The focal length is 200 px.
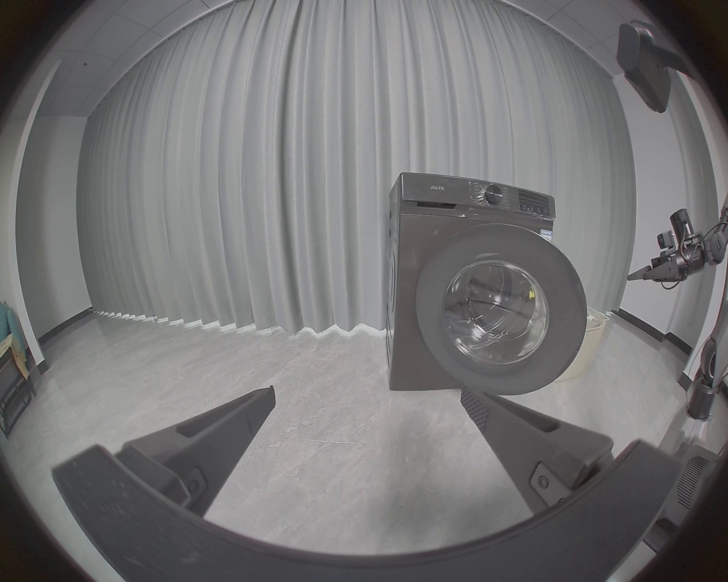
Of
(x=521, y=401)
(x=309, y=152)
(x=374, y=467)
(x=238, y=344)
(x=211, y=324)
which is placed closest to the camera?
(x=374, y=467)

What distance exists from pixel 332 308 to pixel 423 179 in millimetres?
953

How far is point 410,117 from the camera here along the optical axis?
2.774ft

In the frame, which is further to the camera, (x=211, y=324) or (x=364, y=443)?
(x=211, y=324)

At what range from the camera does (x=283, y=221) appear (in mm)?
1057

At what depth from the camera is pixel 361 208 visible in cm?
105.3

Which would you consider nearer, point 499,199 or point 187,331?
point 499,199

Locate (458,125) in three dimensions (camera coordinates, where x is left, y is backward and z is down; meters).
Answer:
(-0.561, -0.866, -0.965)

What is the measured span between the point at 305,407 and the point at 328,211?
984 mm

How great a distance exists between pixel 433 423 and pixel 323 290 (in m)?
0.932

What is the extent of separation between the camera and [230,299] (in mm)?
1196

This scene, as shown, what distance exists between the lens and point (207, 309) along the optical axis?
127.7cm

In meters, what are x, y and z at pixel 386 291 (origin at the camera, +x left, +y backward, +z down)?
(-0.143, -1.168, 0.004)

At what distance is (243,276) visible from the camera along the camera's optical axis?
1.191 m

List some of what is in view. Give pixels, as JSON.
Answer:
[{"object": "door", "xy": [496, 310]}]

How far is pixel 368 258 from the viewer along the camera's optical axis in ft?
3.716

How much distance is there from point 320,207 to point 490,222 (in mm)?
862

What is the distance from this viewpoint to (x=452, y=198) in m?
0.525
